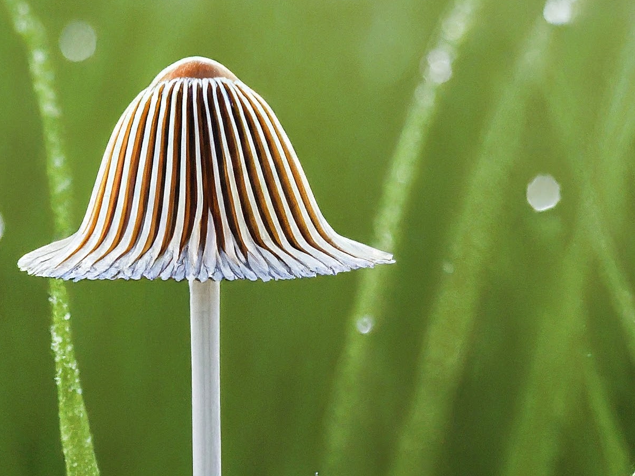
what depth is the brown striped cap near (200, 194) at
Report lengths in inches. 2.4
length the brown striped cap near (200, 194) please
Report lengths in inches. 0.7
